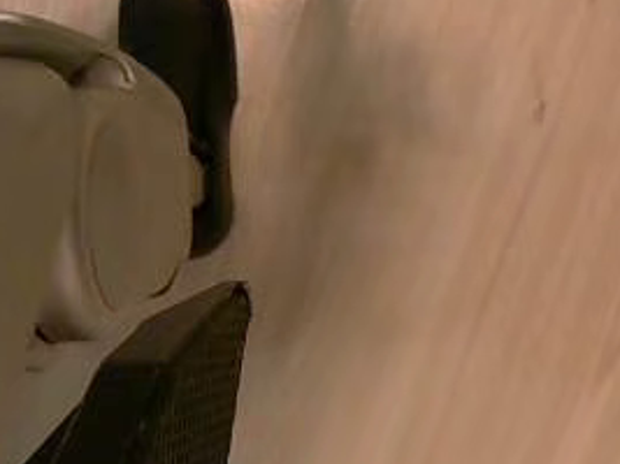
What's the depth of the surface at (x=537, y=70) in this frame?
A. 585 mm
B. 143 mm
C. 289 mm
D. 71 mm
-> A
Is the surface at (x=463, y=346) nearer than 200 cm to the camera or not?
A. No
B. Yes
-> B
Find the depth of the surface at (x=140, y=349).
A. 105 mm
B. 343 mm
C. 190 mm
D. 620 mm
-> A
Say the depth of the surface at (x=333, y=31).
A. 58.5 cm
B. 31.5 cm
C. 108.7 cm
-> A
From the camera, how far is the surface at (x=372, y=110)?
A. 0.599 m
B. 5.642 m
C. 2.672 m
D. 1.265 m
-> A
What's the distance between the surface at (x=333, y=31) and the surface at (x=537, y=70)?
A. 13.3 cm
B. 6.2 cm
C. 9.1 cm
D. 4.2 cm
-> A
